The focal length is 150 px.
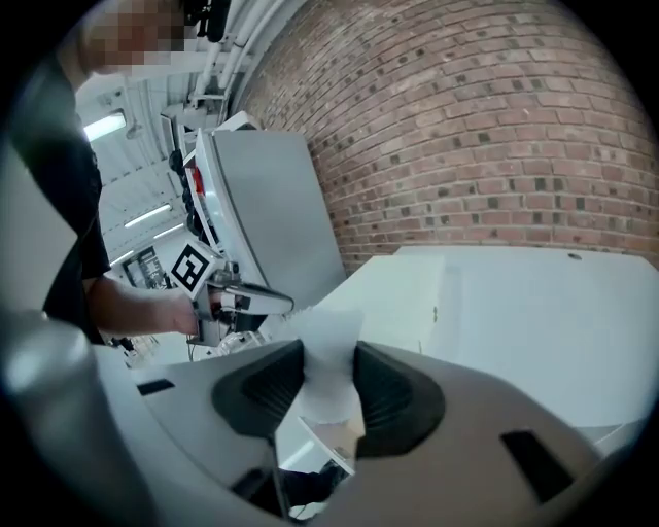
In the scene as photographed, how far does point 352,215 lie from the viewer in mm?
865

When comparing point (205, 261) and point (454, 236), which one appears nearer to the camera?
point (205, 261)

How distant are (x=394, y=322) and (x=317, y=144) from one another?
986 millimetres

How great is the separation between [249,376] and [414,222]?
755 millimetres

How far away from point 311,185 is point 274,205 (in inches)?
10.30

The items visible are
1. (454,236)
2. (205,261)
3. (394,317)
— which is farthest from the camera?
(454,236)

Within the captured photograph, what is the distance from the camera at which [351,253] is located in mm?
1010

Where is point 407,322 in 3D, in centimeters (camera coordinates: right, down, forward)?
(12.2, 9.5, 23.7)

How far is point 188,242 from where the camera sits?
0.600ft

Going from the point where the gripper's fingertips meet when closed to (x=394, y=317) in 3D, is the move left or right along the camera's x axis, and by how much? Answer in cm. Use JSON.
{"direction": "right", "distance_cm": 11.5}

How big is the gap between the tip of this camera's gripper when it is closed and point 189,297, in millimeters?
211

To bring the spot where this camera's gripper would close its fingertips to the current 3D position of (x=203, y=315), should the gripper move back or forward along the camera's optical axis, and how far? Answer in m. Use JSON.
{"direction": "forward", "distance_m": 0.081}

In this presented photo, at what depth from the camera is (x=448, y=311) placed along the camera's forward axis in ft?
0.974

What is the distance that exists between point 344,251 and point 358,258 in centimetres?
12.0

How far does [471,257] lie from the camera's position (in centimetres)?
44.7

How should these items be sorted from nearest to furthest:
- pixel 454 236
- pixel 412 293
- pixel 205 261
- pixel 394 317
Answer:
pixel 205 261
pixel 394 317
pixel 412 293
pixel 454 236

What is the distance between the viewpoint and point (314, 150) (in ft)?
2.660

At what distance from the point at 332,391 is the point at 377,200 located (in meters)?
0.778

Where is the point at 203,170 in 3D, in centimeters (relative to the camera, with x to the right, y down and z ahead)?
(-56.8, -41.6, 49.9)

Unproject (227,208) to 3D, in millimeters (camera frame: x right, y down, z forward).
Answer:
(-414, -222, 518)

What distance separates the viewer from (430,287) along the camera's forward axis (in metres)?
0.294

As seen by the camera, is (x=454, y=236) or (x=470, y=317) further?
(x=454, y=236)

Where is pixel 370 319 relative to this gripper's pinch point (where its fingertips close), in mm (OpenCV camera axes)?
(75, 47, 169)

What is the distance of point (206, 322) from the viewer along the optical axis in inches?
7.87

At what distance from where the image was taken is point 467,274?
380mm

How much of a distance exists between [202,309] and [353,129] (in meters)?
0.884
